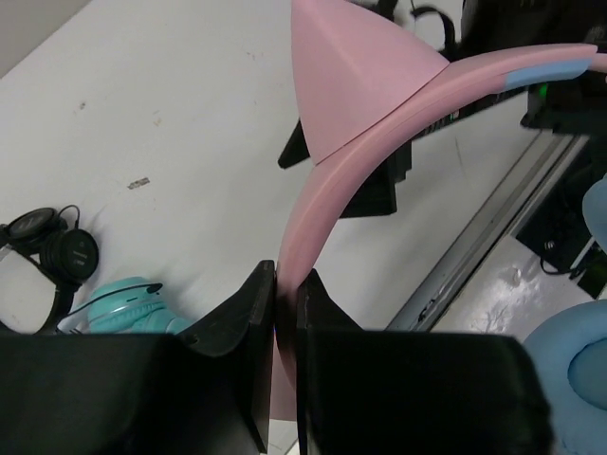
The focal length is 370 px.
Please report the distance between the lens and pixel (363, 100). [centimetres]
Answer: about 9.8 centimetres
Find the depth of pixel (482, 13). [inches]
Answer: about 8.3 inches
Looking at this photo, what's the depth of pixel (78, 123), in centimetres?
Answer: about 55.6 centimetres
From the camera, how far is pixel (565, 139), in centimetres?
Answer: about 51.0 centimetres
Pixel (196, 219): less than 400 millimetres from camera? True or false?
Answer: false
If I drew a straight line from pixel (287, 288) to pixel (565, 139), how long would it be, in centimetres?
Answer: about 55.6 centimetres
